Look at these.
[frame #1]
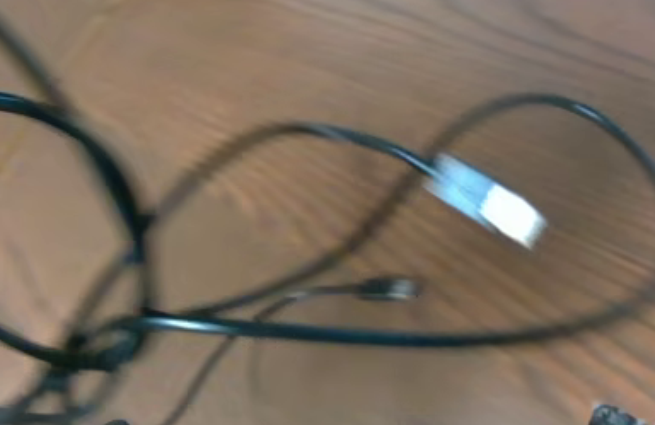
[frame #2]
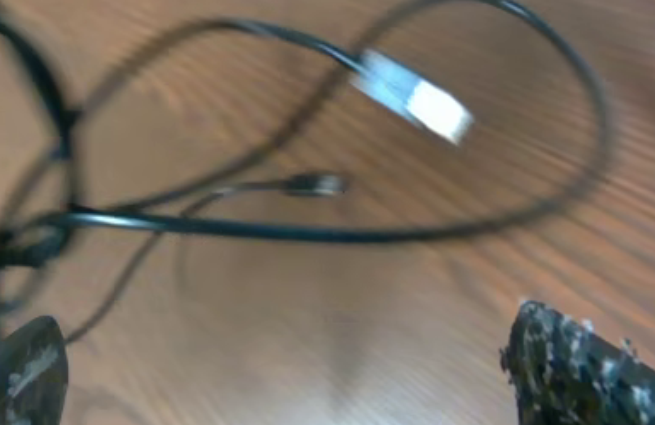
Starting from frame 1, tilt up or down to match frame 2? Down
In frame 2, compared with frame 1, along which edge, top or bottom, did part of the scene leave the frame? Top
